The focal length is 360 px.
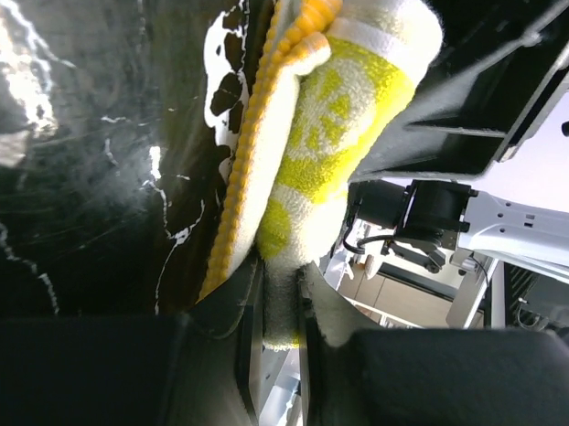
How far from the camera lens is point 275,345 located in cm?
13.3

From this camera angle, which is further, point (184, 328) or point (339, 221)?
point (339, 221)

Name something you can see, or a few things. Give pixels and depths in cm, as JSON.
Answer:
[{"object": "roll", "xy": [339, 129], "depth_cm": 11.0}]

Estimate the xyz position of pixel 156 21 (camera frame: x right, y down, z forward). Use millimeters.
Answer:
(-25, -37, 69)

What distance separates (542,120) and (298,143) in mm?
120

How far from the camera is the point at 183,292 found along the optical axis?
0.390 ft

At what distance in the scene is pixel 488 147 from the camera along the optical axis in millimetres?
158

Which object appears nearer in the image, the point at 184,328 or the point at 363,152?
the point at 184,328

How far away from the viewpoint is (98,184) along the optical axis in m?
0.069

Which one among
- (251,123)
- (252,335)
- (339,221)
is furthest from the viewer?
(339,221)

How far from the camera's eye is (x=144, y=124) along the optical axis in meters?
0.076

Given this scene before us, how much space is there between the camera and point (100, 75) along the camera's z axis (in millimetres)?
61

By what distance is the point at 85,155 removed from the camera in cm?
6.4

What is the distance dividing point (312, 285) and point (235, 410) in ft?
0.143

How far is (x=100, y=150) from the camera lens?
67mm

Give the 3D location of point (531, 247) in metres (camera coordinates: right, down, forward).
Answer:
(0.282, 0.039, 0.402)
